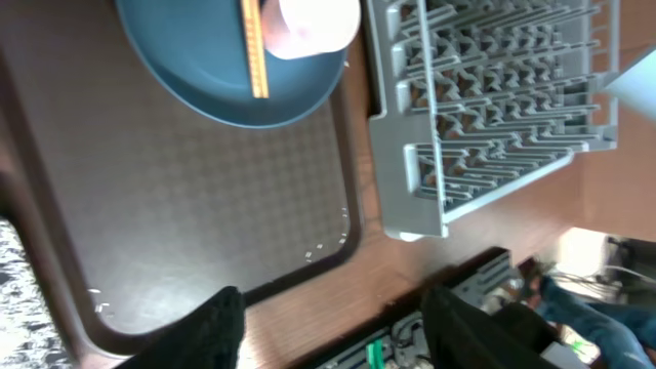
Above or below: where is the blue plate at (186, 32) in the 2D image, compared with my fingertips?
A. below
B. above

B. above

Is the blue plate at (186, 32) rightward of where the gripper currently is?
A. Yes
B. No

B. No

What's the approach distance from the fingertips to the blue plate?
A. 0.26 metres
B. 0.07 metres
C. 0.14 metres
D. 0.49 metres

A. 0.26 metres

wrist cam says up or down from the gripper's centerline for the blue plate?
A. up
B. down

A. up

